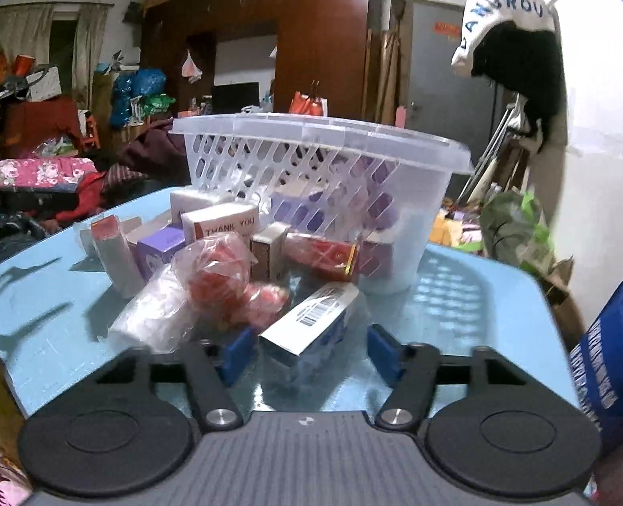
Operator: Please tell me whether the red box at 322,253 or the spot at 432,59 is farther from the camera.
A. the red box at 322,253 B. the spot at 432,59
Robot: B
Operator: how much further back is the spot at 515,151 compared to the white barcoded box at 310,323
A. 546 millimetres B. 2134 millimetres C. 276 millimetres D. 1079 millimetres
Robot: D
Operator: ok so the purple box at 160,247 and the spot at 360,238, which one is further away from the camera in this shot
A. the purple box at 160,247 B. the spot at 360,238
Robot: B
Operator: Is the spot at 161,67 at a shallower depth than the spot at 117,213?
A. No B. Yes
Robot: A
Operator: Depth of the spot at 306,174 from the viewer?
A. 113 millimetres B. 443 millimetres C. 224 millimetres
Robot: C
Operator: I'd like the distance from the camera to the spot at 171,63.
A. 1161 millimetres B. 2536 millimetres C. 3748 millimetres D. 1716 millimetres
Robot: B
